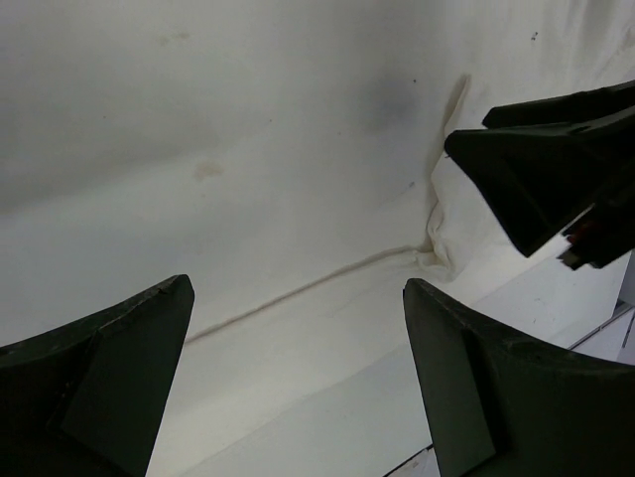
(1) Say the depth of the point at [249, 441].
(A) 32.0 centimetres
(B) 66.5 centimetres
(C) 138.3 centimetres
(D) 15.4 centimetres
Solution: A
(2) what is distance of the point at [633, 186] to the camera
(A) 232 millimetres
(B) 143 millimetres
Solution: B
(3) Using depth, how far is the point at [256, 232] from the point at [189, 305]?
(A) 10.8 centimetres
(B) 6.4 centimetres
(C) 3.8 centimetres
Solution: A
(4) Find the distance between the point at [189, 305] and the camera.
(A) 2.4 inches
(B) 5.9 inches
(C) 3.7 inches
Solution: B
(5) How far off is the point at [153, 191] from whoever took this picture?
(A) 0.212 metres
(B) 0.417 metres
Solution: A
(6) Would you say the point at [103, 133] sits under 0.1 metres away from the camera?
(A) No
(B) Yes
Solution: A
